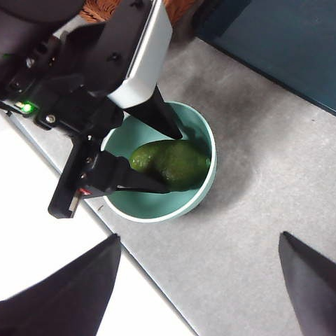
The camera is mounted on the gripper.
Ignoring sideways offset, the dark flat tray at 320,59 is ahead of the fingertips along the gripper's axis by 9.6 inches.
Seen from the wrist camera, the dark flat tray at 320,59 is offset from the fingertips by 4.9 inches to the right.
